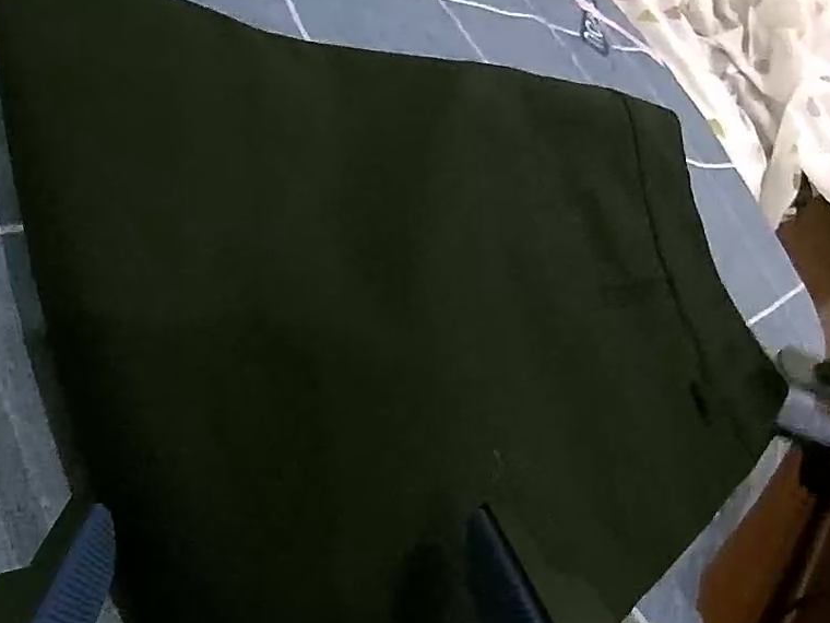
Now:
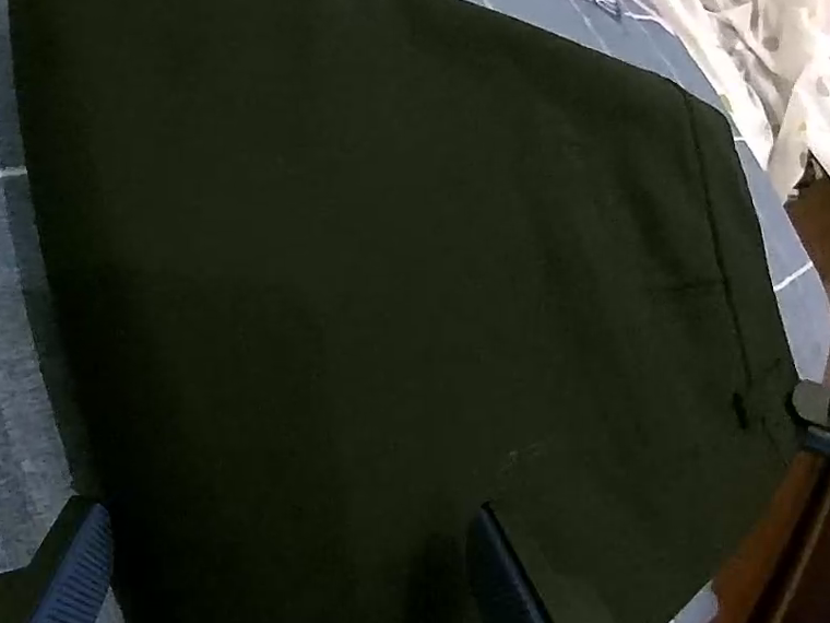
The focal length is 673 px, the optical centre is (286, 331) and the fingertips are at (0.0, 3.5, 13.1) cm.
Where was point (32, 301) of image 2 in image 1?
[35, 347]
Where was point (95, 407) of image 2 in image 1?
[92, 442]
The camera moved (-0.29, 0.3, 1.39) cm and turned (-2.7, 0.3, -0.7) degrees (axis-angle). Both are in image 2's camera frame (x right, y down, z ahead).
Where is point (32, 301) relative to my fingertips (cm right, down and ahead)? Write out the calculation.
In image 1: (35, 347)
Lens distortion: too large to triangulate
Depth by eye ≈ 14.4 cm
Right of the camera ≈ -5.7 cm
Down from the camera ≈ -0.7 cm
Offset = (right, down, depth) - fingertips = (-5.7, -0.7, 14.4) - (0.0, 3.5, 13.1) = (-5.7, -4.2, 1.3) cm
Would closing now pinch that exact spot? no
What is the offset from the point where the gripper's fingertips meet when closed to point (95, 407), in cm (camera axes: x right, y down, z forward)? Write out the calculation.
In image 1: (92, 442)
Lens distortion: small
Corrected for the turn = (92, 442) rotated by (2.7, -0.3, 0.7) degrees = (88, 407)
Disparity in x = 88 - 95 = -7 px, too small to triangulate
Depth by eye ≈ 12.8 cm
Right of the camera ≈ -3.8 cm
Down from the camera ≈ 1.5 cm
Offset = (right, down, depth) - fingertips = (-3.8, 1.5, 12.8) - (0.0, 3.5, 13.1) = (-3.8, -2.0, -0.3) cm
Would closing now pinch that exact spot? no
